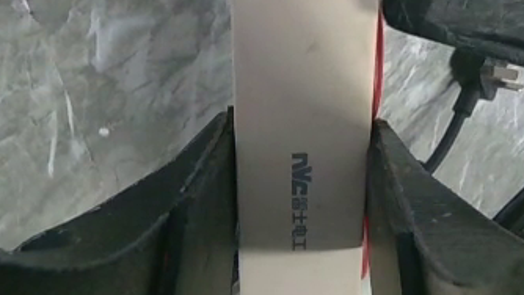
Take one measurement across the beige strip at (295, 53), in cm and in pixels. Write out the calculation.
Physical size ≈ 2.7 cm
Edge pixels: (234, 53), (374, 53)
Apparent size = 374 - 234 = 140 px
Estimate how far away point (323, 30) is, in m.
0.117
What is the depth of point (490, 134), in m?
0.440
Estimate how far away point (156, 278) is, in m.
0.072
